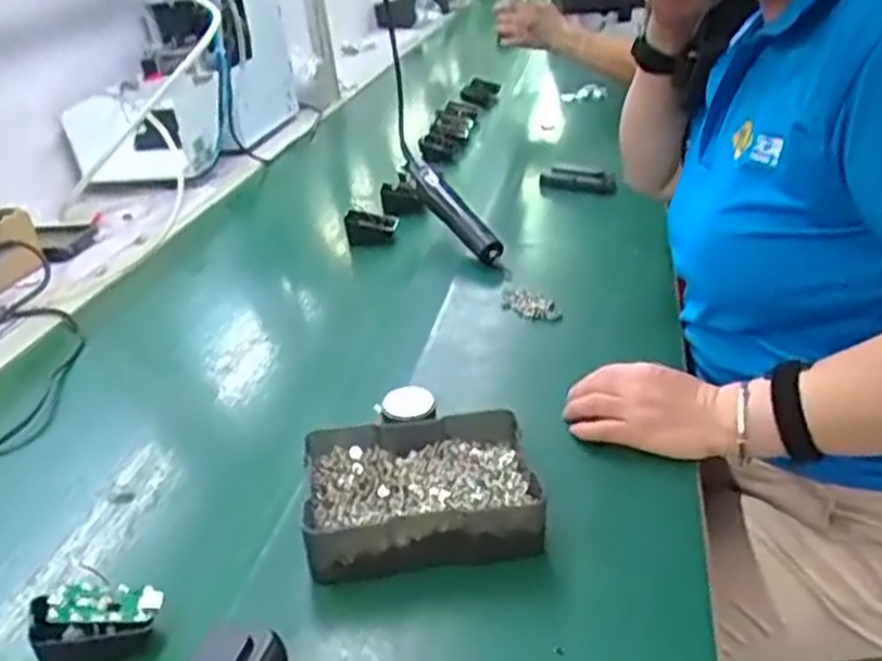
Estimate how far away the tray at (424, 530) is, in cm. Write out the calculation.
Edges: (301, 517), (543, 489)
Real span parallel to the image plane ≈ 17.1 cm
Span in the image = √((543 − 301)² + (517 − 489)²) = 244 px
Focal length ≈ 820 px
Depth = focal length × real span / span in the image = 820 × 17.1 / 244 = 57.5 cm
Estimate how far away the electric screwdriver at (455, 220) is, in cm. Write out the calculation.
Edges: (411, 165), (496, 261)
Real span parallel to the image plane ≈ 16.2 cm
Span in the image = √((496 − 411)² + (261 − 165)²) = 128 px
Depth = focal length × real span / span in the image = 820 × 16.2 / 128 = 103.8 cm
